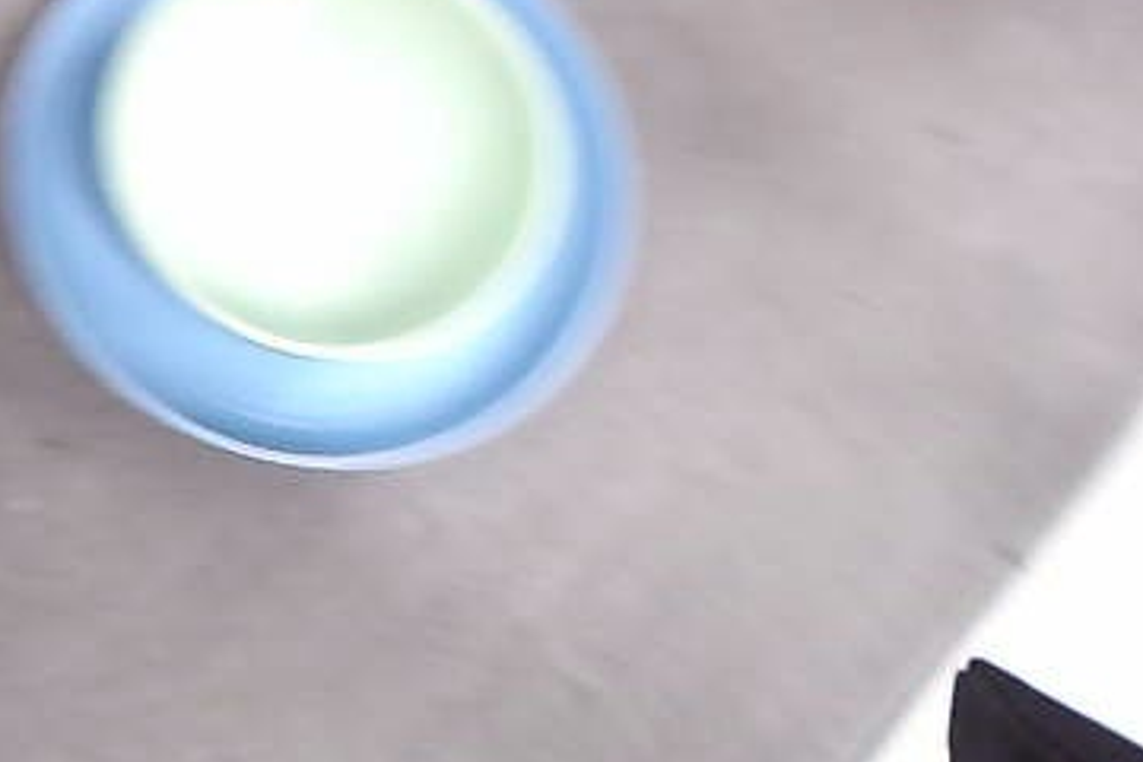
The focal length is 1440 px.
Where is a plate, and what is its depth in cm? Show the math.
Pixel: (58, 252)
Edge pixels: (1, 184), (630, 184)
Apparent size = 630 − 1 = 629 px
Actual size ≈ 20.7 cm
Distance = focal length × actual size / apparent size = 1440 × 20.7 / 629 = 47.4 cm
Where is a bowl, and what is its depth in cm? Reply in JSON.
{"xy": [331, 141], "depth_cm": 49.8}
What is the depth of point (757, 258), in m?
0.519
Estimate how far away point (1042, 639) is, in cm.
49.5
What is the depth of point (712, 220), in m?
0.520
